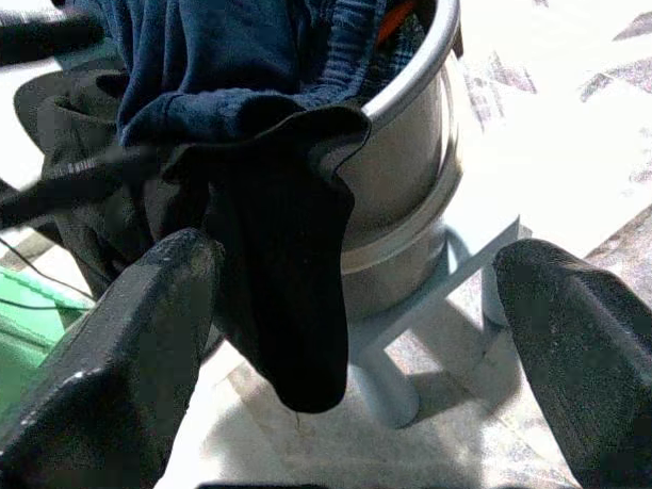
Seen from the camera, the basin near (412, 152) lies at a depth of 320 mm.
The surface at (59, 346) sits 63 mm from the camera.
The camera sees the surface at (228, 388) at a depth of 816 mm.
